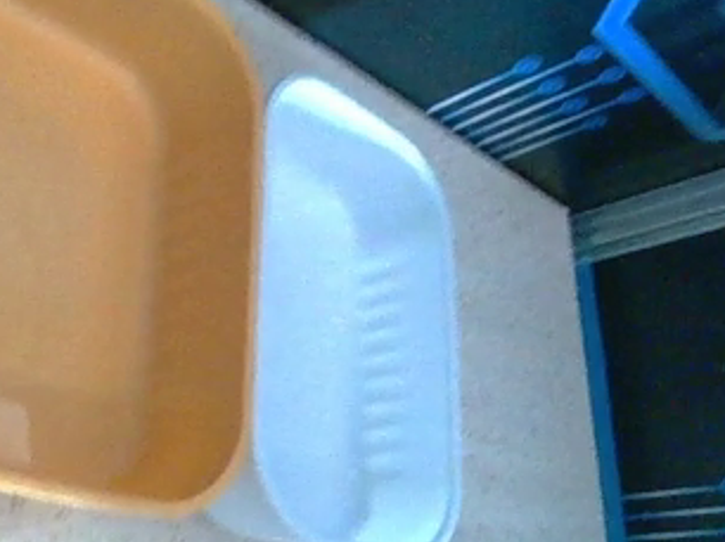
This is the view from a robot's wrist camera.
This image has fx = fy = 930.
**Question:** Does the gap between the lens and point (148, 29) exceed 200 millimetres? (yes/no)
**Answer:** yes

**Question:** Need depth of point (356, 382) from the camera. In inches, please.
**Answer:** 22 inches

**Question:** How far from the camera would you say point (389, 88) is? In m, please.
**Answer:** 0.69 metres

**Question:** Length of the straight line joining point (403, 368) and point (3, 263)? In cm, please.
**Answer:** 25 centimetres

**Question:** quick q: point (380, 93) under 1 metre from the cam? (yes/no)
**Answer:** yes

